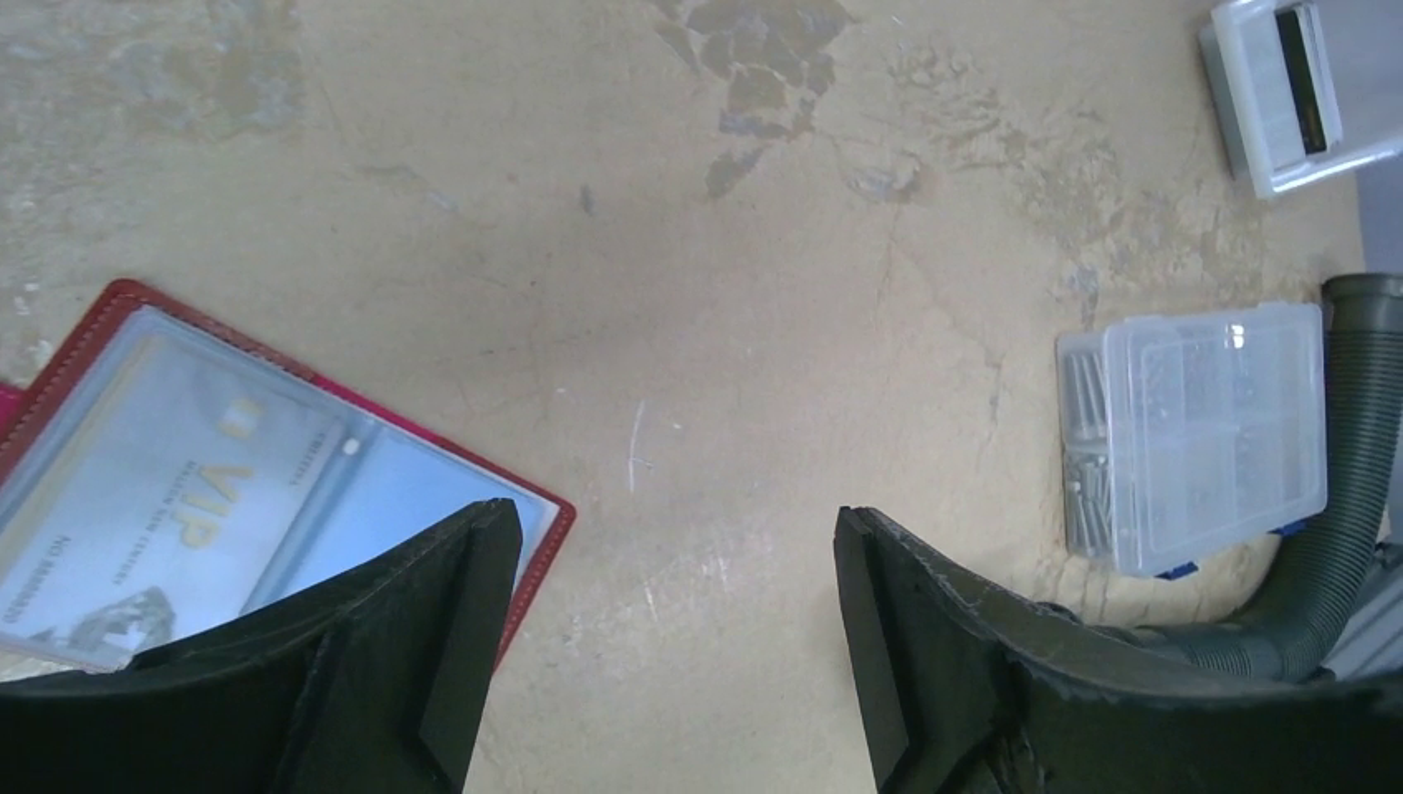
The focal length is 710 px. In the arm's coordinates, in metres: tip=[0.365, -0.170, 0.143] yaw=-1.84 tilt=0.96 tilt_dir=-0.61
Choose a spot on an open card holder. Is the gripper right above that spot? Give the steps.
Open card holder: at (124, 298)
Spot straight below the gripper: (537, 479)
Gap right in the picture ≈ -0.124 m
Gap up in the picture ≈ 0.057 m
Picture right, in the arm's axes = (cos(yaw), sin(yaw)) = (cos(-1.84), sin(-1.84)) = (-0.266, -0.964)
Picture up, in the arm's axes = (-sin(yaw), cos(yaw)) = (0.964, -0.266)
Move = gap right × picture right + gap up × picture up = -0.124 × (-0.266, -0.964) + 0.057 × (0.964, -0.266) = (0.088, 0.104) m
New position = tip + move = (0.365, -0.170) + (0.088, 0.104) = (0.453, -0.066) m
Length of the move = √(0.088² + 0.104²) = 0.136 m
Lined up (within 0.02 m)? 0.136 ≥ 0.02, so no
